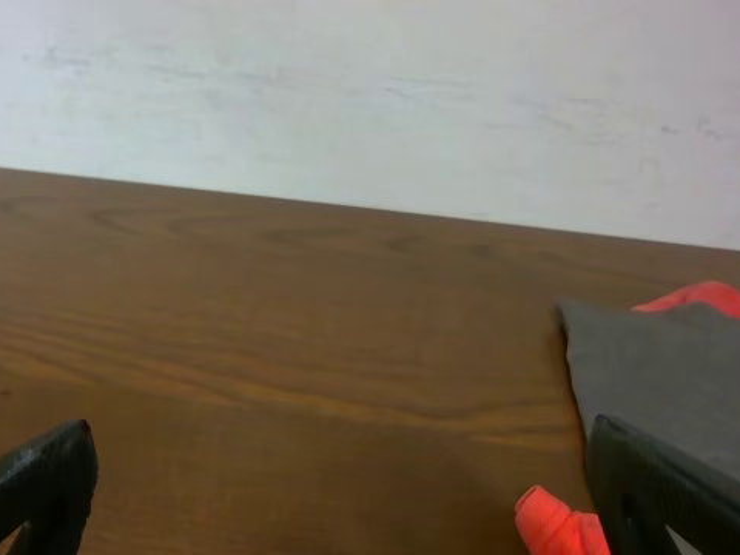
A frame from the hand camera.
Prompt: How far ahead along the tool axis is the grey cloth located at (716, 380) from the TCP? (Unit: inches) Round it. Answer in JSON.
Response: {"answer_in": 9}

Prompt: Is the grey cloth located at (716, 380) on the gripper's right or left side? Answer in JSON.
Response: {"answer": "right"}

